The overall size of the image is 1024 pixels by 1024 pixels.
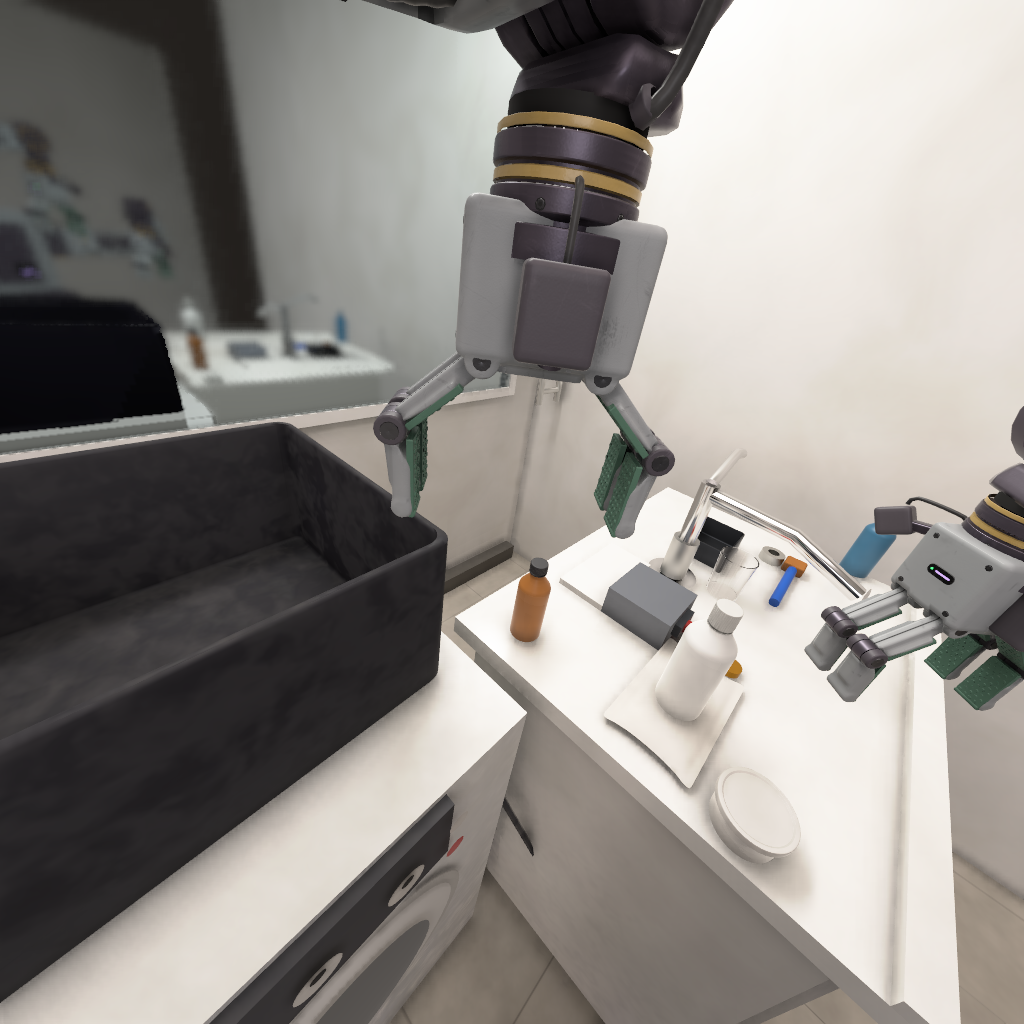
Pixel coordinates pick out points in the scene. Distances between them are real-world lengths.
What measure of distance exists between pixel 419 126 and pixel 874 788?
158.3 cm

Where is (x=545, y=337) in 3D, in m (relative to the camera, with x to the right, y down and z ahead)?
(0.013, -0.067, 0.158)

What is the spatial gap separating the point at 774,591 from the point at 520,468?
135.8cm

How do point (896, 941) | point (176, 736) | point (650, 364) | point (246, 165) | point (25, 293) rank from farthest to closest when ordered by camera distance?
1. point (650, 364)
2. point (246, 165)
3. point (25, 293)
4. point (896, 941)
5. point (176, 736)

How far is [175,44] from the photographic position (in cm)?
69.6

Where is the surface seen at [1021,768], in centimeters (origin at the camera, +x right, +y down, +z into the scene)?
(140.7, 70.9, 113.4)

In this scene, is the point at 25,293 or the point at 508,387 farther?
the point at 508,387

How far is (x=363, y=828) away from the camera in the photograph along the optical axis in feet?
1.445

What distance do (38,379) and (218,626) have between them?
2.005 feet

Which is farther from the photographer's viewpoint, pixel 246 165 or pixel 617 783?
pixel 246 165

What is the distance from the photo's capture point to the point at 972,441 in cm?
101.5

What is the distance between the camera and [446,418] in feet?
5.121

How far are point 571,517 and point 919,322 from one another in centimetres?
129.2

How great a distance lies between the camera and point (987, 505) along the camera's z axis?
28.7cm

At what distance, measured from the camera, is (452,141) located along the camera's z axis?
1.093m

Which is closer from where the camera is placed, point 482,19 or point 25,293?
point 482,19

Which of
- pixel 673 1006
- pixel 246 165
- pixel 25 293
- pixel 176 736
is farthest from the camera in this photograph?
pixel 246 165

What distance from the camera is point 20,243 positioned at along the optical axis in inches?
26.47

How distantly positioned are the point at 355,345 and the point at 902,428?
1499mm

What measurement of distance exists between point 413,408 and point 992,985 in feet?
6.494

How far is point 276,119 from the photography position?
82.7cm

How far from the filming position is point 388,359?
1.241 m

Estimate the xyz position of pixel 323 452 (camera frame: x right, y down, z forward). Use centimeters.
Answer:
(-29.0, -9.1, 63.1)
